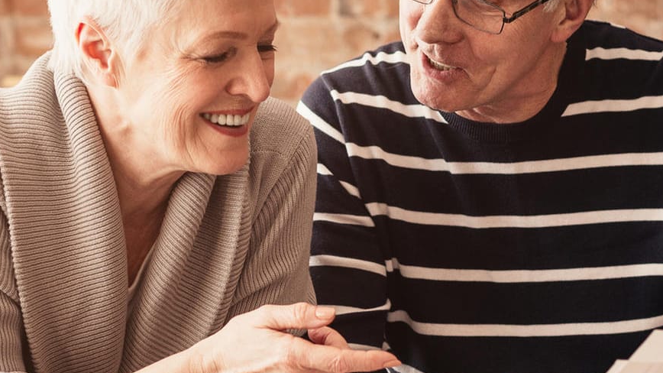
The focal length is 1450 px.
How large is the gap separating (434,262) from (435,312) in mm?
62

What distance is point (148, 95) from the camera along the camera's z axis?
57.2 inches

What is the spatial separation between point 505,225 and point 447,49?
24cm

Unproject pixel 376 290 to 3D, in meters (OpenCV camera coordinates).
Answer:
(0.05, 0.12, 1.74)

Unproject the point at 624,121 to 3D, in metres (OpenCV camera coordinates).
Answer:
(0.37, -0.08, 1.83)

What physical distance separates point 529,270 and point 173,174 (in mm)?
514

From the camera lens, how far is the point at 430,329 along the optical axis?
1.81 m

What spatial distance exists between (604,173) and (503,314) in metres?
0.22

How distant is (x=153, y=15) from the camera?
1.41 meters

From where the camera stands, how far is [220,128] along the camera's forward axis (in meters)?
1.47

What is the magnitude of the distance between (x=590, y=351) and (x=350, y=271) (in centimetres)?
33

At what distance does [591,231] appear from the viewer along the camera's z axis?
1.81 m

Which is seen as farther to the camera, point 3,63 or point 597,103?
point 3,63

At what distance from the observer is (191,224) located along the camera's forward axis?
1.53 meters

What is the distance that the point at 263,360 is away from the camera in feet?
4.16

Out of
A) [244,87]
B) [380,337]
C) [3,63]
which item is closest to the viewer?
[244,87]

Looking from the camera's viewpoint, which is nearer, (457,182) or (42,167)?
(42,167)

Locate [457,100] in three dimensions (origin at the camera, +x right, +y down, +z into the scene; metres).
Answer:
(0.15, -0.10, 1.75)

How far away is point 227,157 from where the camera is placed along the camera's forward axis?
4.81 ft

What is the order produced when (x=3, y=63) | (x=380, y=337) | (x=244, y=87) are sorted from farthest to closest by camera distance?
1. (x=3, y=63)
2. (x=380, y=337)
3. (x=244, y=87)

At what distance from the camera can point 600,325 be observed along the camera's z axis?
182cm

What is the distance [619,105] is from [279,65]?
1.39 m

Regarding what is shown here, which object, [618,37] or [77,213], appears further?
[618,37]
